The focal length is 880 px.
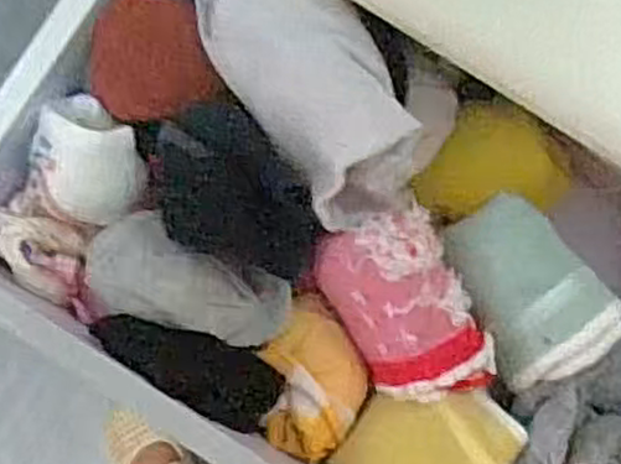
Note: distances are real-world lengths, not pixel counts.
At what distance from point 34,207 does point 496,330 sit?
0.818ft

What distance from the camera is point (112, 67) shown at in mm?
456

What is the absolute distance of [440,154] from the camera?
1.514 ft

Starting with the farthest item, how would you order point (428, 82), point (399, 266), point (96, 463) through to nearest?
point (96, 463)
point (428, 82)
point (399, 266)

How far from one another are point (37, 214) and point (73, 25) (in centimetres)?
10.1

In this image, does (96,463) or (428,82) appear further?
(96,463)

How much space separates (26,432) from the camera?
109.0 cm

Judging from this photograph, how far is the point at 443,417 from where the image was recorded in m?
0.420

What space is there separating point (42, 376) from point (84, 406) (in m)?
0.066

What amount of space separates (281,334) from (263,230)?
0.054 meters

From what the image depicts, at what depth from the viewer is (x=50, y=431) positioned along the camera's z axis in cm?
108.9

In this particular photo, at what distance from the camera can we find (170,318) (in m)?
0.425

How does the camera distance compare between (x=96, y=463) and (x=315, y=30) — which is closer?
(x=315, y=30)

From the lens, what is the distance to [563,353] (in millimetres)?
413

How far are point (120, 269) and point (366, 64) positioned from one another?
6.01 inches

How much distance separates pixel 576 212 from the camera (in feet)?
1.615

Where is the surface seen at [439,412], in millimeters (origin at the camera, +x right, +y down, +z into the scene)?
(63, 88, 422)

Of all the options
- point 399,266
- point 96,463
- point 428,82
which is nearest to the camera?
point 399,266

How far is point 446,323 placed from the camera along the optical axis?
41.7 centimetres

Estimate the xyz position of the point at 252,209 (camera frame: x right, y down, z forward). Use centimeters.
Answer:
(-2.9, -1.1, 44.5)

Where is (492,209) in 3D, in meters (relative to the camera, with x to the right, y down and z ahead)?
(0.090, -0.011, 0.432)

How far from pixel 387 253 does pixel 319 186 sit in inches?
1.79
